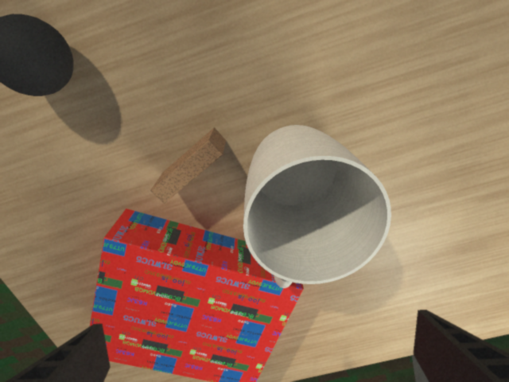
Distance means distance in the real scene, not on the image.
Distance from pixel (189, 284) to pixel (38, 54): 217 mm
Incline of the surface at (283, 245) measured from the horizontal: 88°
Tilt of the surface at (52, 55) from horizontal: 62°
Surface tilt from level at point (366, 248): 90°
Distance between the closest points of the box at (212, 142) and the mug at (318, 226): 25 mm
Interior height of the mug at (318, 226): 107 mm
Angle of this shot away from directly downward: 25°
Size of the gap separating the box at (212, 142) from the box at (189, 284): 43 mm
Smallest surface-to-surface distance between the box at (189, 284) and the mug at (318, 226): 16 mm
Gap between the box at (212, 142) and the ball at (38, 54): 103 mm
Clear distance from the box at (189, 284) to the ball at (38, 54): 120 mm
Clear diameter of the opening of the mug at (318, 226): 91 mm
